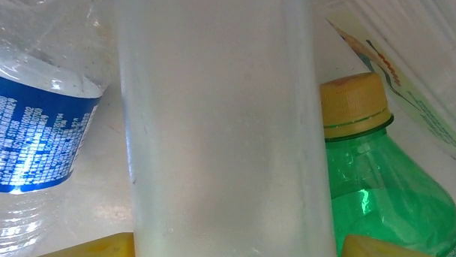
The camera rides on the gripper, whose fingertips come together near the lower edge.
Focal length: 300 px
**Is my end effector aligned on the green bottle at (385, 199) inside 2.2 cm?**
no

